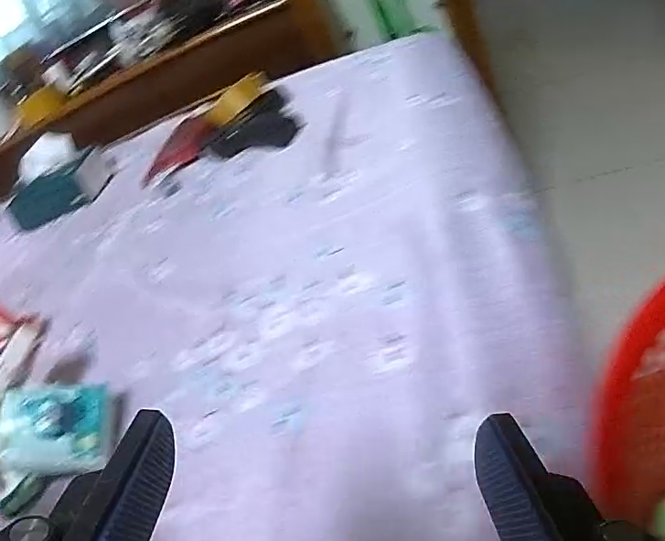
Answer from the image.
> How far is it from pixel (531, 535) over to pixel (130, 486), in inches? No need to be exact.
3 in.
> Of pixel (454, 130) and pixel (134, 456), which lies nearer to the camera?
Pixel (134, 456).
> quick check: pixel (531, 535) or pixel (438, 159) closer to cam?
Pixel (531, 535).
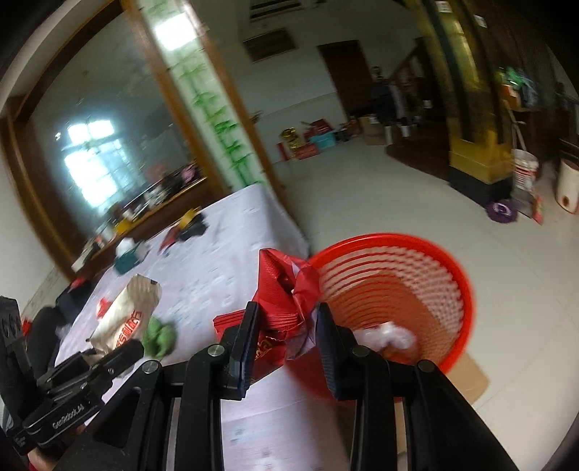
> How far is it from pixel (303, 266) over to pixel (350, 132), in inches? No need to be exact.
177 in.
> Of pixel (341, 104) and pixel (303, 266), which lies nearer to the camera?
Pixel (303, 266).
> quick check: pixel (108, 238) or pixel (306, 136) closer to cam?
Pixel (108, 238).
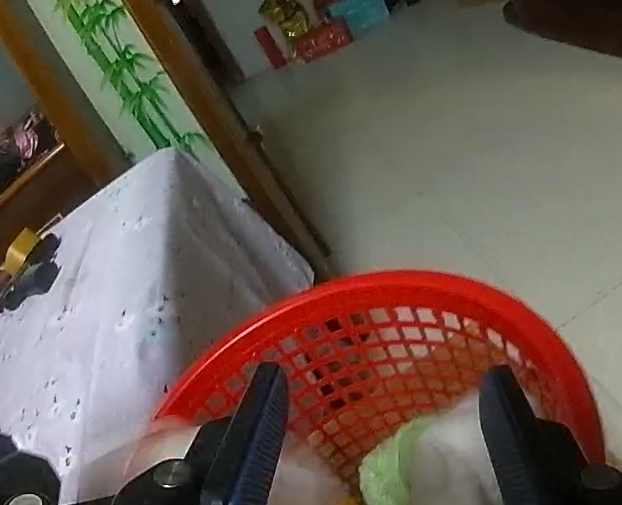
> How far is it from pixel (584, 145) over to pixel (380, 473), in inches? No need to be exact.
63 in.
> Of pixel (380, 473) and pixel (584, 145), which lies nearer to the camera?
Pixel (380, 473).
> quick check: pixel (565, 380) or pixel (65, 174) closer to cam?
Pixel (565, 380).
